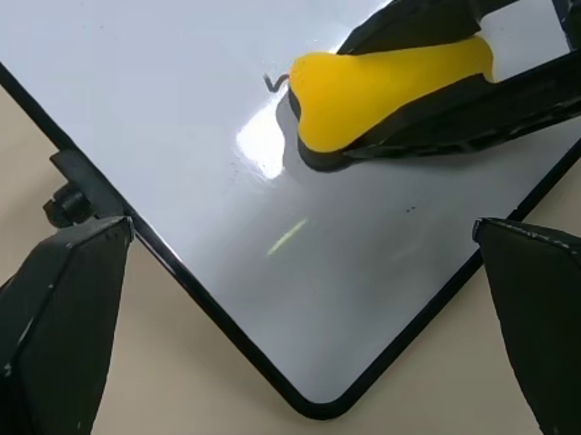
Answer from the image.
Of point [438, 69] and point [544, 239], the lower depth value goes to point [544, 239].
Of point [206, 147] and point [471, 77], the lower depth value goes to point [471, 77].
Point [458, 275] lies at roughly 0.18 m from the camera.
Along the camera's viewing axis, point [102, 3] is 0.18 m out.
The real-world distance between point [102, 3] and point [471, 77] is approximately 0.13 m.
